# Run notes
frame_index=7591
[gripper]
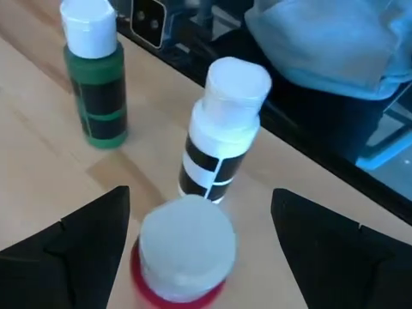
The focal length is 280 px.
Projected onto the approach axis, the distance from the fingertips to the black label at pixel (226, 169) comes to 4.0 centimeters.
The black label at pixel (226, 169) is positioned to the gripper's right.
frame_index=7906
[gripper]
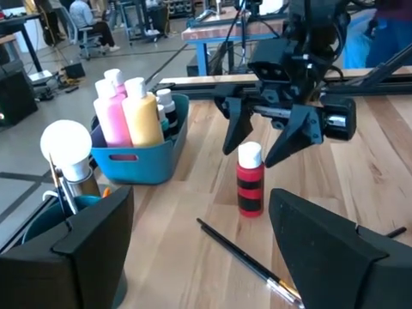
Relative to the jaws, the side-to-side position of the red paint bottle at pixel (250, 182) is 7.6 centimeters right.
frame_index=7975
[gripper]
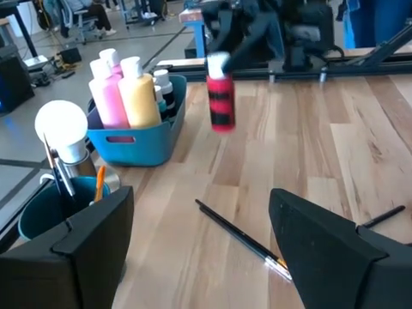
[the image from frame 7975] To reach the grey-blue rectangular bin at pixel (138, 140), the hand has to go left.
